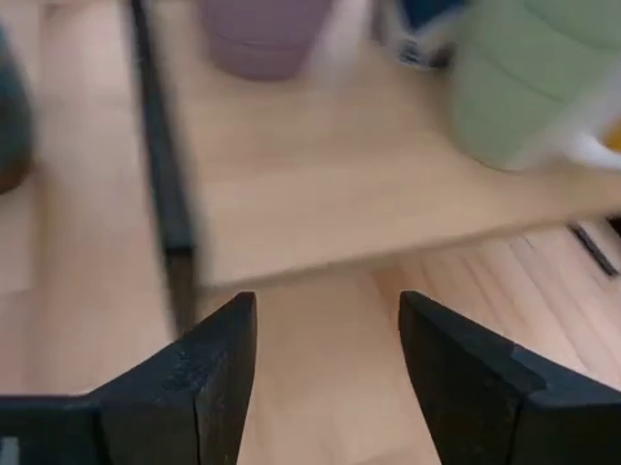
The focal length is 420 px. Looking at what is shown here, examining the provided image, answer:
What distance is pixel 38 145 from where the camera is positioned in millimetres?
354

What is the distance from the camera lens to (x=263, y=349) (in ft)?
0.963

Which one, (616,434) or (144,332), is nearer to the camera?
(616,434)

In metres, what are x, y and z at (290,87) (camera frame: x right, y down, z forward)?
(-0.011, -0.081, 0.233)

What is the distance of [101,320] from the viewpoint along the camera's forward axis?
28.2cm

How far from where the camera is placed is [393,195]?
20.4 cm

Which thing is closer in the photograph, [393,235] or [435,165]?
[393,235]

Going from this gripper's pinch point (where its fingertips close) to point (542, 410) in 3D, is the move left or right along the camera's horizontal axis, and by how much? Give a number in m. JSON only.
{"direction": "right", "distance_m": 0.025}

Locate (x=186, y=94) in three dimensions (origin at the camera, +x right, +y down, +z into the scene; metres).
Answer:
(-0.063, -0.070, 0.212)

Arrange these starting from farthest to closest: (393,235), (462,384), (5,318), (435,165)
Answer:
(5,318)
(435,165)
(393,235)
(462,384)

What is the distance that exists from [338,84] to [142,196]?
19.6 cm

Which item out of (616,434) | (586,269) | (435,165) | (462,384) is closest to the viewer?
(616,434)

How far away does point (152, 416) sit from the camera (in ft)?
0.143

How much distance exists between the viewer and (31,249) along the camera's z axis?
0.299 metres

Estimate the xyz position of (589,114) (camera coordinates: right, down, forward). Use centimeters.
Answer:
(11.6, -4.9, 17.9)

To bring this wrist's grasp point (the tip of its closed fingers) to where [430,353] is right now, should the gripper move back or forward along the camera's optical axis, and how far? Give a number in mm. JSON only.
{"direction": "back", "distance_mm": 22}

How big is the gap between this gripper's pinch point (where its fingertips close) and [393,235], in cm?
8.8

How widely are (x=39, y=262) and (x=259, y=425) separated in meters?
0.195

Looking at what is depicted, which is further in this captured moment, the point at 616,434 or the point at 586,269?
the point at 586,269

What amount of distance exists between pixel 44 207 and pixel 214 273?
0.787ft

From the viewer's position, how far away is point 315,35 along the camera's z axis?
217 mm

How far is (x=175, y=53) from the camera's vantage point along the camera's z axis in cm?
22.8

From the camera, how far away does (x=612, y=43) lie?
152 mm

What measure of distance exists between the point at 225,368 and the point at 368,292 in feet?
0.899

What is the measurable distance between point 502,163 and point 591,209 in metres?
0.053

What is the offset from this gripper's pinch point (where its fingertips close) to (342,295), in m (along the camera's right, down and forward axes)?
(0.019, 0.030, 0.222)

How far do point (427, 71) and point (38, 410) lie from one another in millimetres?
277
